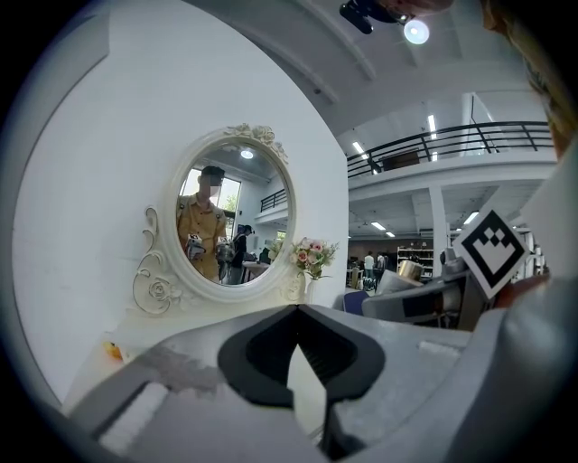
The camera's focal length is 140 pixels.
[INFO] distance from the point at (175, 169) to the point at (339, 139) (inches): 220.0
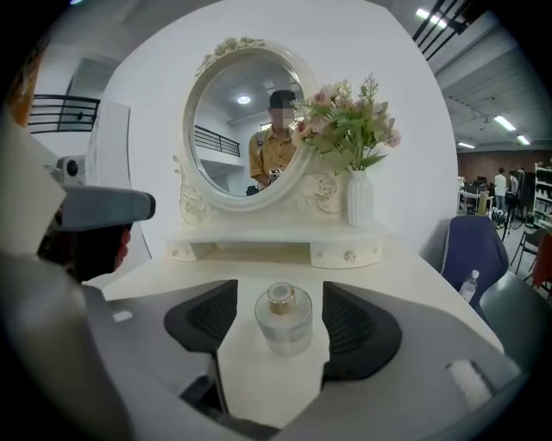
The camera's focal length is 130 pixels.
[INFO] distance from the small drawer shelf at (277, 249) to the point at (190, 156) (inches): 19.1
